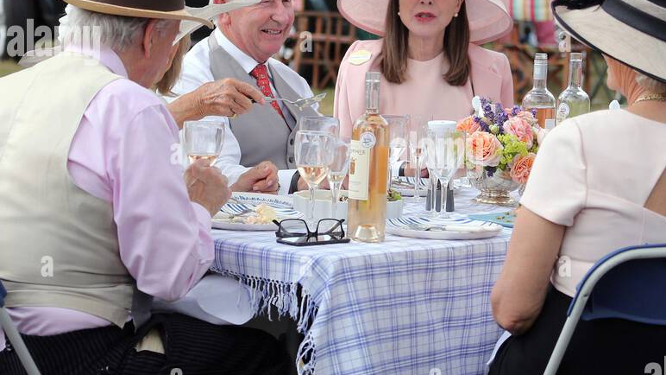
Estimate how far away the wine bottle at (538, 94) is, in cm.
415.2
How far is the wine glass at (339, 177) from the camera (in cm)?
350.0
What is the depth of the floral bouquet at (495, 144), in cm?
380.1
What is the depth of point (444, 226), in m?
3.412
